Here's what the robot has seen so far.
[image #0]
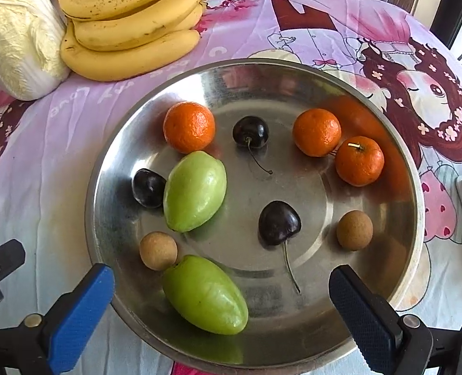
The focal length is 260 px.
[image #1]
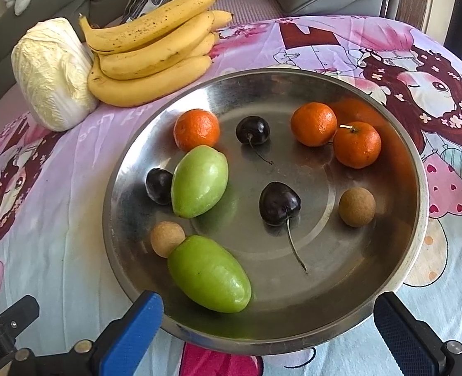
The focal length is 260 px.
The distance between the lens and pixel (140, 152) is 0.214 m.
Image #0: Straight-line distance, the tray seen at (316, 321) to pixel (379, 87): 0.224 m.
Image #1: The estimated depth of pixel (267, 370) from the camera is 0.117 m.
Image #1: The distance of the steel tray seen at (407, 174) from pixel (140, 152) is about 0.213 m.
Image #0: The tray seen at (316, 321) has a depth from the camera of 0.143 m.
